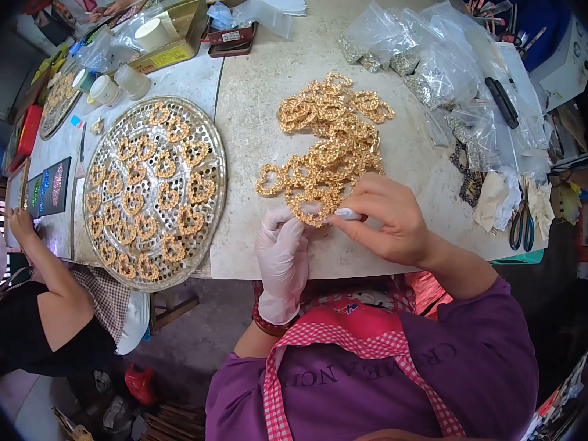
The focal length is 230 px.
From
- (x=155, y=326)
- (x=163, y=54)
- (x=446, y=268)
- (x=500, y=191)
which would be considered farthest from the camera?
(x=155, y=326)

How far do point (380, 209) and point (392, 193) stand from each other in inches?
0.82

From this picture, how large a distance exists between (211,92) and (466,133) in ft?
1.55

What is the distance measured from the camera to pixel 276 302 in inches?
10.91

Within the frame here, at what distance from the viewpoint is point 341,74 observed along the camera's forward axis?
0.33 m

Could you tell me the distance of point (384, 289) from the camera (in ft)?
1.39

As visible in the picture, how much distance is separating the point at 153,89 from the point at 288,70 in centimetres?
28.6

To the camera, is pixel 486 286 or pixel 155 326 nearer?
pixel 486 286

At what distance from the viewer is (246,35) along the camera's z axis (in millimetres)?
318

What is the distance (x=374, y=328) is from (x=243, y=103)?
394 millimetres

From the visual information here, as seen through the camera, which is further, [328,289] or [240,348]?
[328,289]

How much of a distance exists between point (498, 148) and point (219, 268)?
522mm

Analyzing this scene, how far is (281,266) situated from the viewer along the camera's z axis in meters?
0.25

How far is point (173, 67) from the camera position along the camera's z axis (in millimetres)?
351

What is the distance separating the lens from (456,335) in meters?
0.20

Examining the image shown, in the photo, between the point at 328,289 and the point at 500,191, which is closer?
the point at 500,191

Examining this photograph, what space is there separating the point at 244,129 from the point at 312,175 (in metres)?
0.14

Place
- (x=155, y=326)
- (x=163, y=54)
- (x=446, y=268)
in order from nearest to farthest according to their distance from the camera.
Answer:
(x=446, y=268) → (x=163, y=54) → (x=155, y=326)

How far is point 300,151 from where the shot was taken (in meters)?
0.33

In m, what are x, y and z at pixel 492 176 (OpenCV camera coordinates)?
(0.354, -0.080, 0.282)

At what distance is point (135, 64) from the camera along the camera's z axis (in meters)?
0.30

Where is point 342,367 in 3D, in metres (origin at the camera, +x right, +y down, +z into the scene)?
(0.056, 0.169, 0.218)

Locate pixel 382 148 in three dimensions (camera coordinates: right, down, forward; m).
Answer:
(0.143, -0.116, 0.332)
